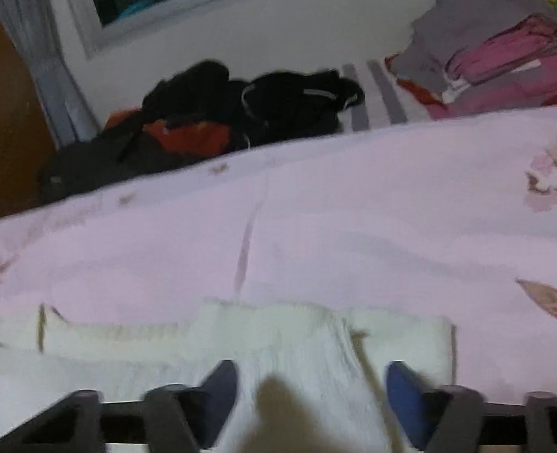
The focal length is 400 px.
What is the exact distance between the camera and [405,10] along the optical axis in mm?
1497

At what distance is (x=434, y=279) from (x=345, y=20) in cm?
162.5

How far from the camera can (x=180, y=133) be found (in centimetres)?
110.0

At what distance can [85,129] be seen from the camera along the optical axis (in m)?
1.756

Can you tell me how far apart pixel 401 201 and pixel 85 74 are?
6.225 ft

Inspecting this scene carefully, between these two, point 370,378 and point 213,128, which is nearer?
point 370,378

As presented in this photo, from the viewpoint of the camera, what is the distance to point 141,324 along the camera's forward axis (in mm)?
254

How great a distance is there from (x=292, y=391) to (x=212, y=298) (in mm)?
97

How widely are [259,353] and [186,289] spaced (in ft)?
0.280

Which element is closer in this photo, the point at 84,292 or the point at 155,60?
the point at 84,292

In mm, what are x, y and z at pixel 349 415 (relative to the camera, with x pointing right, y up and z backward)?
(27, -72, -142)

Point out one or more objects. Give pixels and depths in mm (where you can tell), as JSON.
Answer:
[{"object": "small garment", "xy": [214, 358]}, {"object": "bed", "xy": [367, 232], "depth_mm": 266}]

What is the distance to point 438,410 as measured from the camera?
85 millimetres

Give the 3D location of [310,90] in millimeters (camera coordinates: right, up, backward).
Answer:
(84, 383, -1101)

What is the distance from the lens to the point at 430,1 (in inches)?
57.50

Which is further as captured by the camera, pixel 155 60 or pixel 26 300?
pixel 155 60

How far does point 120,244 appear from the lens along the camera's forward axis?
34.0 centimetres

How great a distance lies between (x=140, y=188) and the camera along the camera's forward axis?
1.423ft
